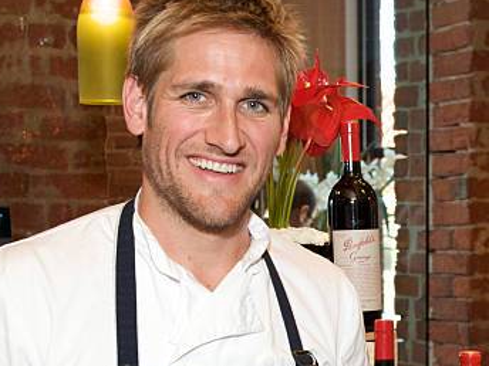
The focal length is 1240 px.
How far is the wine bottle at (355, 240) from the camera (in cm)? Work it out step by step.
Edge pixels: (347, 122), (366, 332)
Real size ≈ 35.1 cm
Apparent size = √((366 − 347)² + (332 − 122)²) = 211 px
Depth = focal length × real size / apparent size = 1240 × 35.1 / 211 = 206.3 cm
